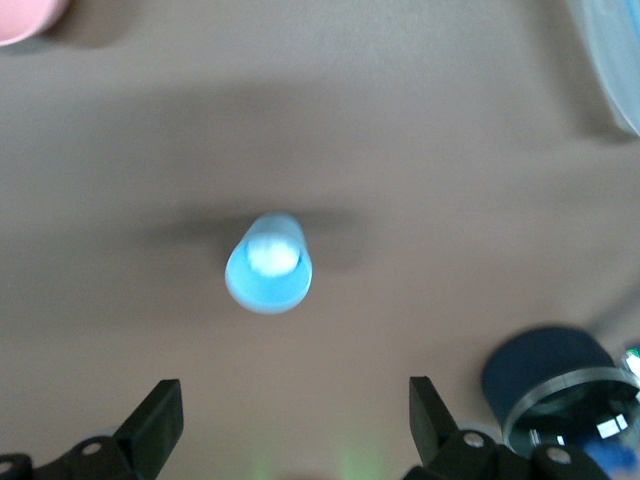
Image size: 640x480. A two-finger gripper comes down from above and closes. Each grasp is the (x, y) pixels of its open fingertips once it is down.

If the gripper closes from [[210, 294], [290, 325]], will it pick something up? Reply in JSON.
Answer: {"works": false, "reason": "misses"}

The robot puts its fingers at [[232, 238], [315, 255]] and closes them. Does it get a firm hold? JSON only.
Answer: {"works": true}

